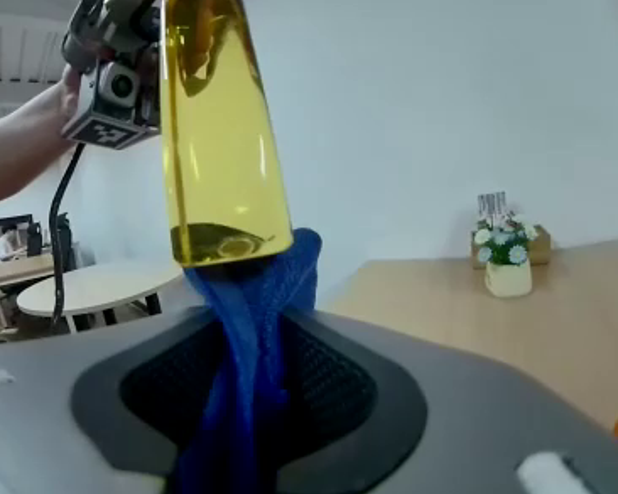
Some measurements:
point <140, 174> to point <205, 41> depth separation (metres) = 1.6
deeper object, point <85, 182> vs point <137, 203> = point <85, 182>
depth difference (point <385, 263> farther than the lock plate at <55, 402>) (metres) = not visible
